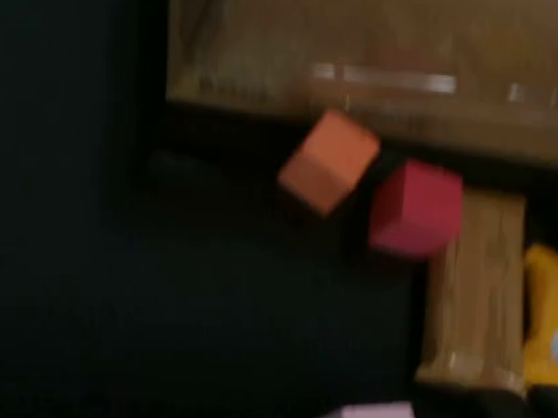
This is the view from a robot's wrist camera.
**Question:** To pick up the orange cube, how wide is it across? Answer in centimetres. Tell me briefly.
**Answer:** Something like 3.6 cm.

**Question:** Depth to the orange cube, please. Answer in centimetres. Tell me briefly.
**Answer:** It's about 42.7 cm away.

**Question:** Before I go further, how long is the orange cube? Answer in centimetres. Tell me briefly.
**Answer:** Roughly 5.0 cm.

